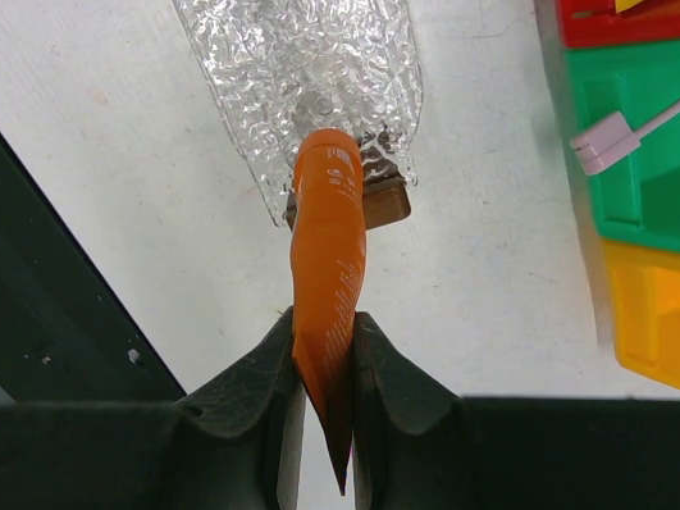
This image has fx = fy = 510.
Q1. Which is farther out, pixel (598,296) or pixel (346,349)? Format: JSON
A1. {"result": "pixel (598,296)"}

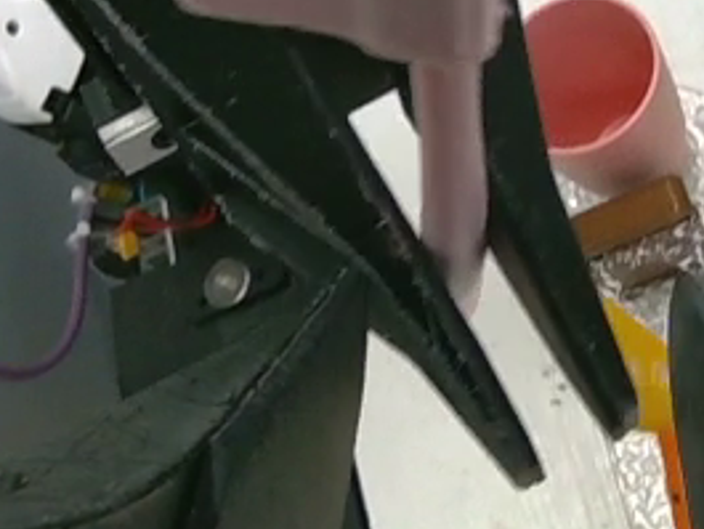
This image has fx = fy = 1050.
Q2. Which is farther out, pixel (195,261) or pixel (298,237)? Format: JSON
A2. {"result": "pixel (195,261)"}

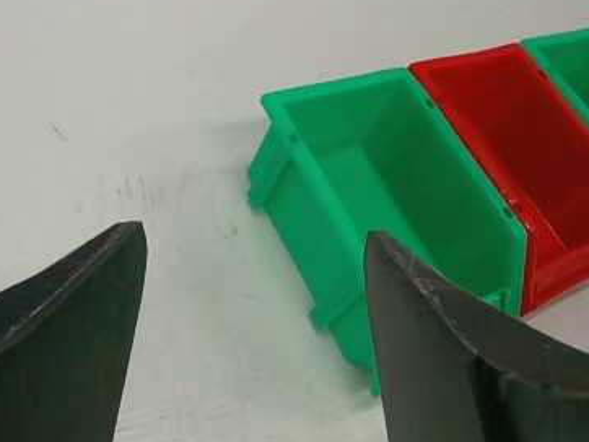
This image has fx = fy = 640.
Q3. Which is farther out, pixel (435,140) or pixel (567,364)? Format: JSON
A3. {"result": "pixel (435,140)"}

